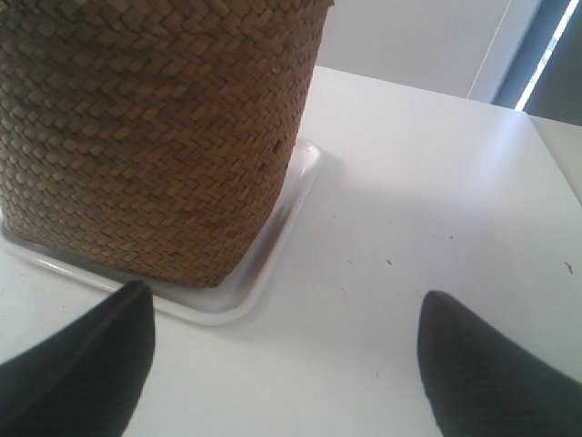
**How far off is the tray at [274, 247] from the spot at [26, 29]? A rough figure will do. Answer in a sentence.**
The direct distance between the spot at [26, 29] and the tray at [274, 247] works out to 9 inches.

**Could you figure out which of the tray at [274, 247] and the spot at [26, 29] is farther away? Answer in a sentence.**
Between the tray at [274, 247] and the spot at [26, 29], the greater distance from the camera belongs to the tray at [274, 247].

**Is the spot at [114, 113] in excess of 10 inches from the lens? Reply YES or NO.**
NO

**How far from the camera would you say the basket at [155, 127] is? A rough figure will do. Answer in a sentence.**
The camera sees the basket at [155, 127] at a depth of 9 inches.

**Report the depth value at the spot at [35, 191]. A rough figure will do. Answer in a sentence.**
Relative to the camera, the spot at [35, 191] sits at a depth of 10 inches.

**Which one is closer up, the spot at [142, 55] or the spot at [342, 411]? Answer in a sentence.**
Looking at the spot at [142, 55] and the spot at [342, 411], what sits nearer the lens is the spot at [142, 55].

